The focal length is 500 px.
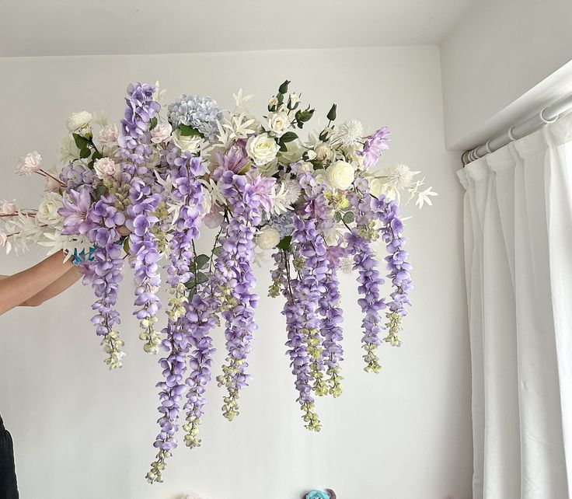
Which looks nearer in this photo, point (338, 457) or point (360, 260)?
point (360, 260)

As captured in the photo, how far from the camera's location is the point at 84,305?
217 cm

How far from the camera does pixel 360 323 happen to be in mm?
2201

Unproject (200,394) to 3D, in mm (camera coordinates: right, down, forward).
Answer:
(-197, 332, 1153)

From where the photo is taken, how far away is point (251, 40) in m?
2.20

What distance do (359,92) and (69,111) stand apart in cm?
130

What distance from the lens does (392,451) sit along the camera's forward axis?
7.11ft

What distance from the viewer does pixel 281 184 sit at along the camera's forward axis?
1156 mm

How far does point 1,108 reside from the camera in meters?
2.24

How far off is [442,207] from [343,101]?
25.8 inches

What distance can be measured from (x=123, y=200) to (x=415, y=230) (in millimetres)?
1495

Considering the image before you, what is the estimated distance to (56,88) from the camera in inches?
88.7

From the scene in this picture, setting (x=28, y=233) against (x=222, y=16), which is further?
(x=222, y=16)

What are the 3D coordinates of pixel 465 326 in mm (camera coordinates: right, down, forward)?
(791, 342, 2223)

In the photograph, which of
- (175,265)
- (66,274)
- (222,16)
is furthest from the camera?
(222,16)

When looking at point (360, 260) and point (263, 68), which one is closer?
point (360, 260)

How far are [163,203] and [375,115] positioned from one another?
1473 mm

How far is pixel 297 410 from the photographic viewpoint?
85.2 inches

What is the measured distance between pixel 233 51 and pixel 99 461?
1.88 meters

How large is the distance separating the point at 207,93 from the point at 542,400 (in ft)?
5.96

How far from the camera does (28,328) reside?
84.6 inches

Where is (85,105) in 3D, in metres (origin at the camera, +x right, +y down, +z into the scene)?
(-0.90, -0.64, 2.25)

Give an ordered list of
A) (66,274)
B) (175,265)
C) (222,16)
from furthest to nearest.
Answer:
(222,16), (66,274), (175,265)
